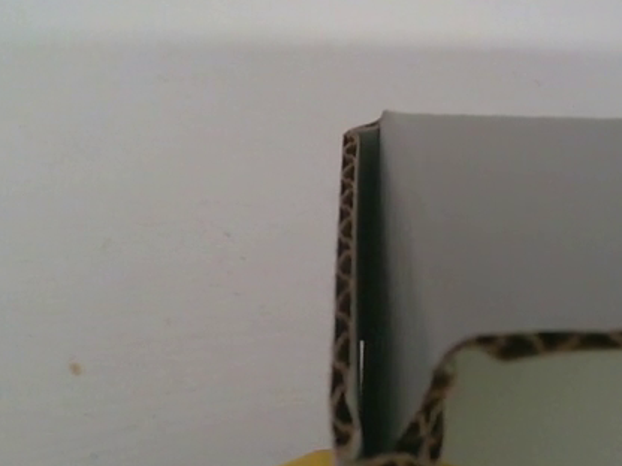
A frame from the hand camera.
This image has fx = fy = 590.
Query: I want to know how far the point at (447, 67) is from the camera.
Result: 24.8cm.
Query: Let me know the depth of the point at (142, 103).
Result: 20.1cm.
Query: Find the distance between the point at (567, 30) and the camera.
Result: 28.2cm.
